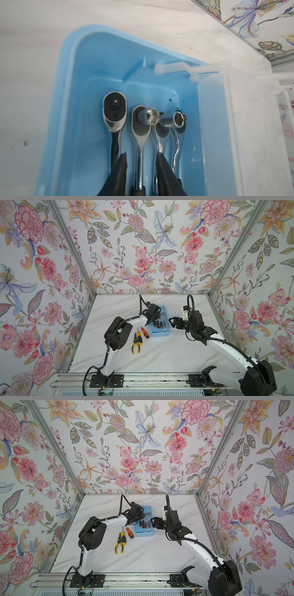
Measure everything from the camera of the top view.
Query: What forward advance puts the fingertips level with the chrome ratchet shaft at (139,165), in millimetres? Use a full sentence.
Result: The fingertips would draw level with the chrome ratchet shaft at (139,165) after a forward move of 19 millimetres.
